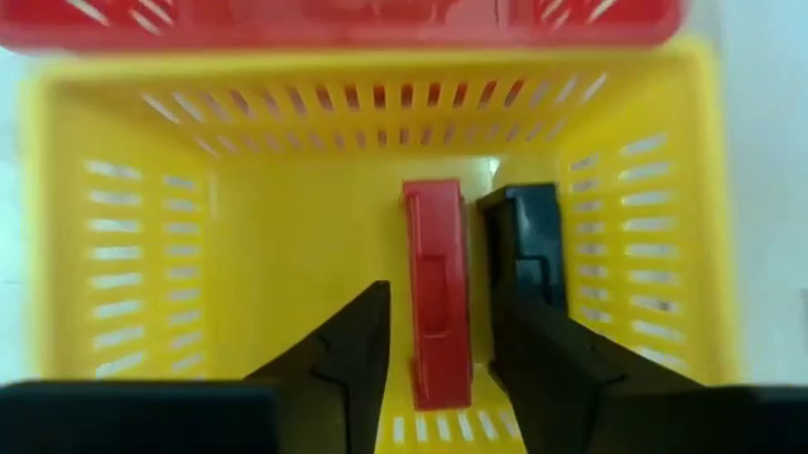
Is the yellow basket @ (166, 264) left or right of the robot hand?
For the yellow basket @ (166, 264), it's left.
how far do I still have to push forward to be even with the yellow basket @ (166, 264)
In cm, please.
That'd be 1.4 cm.
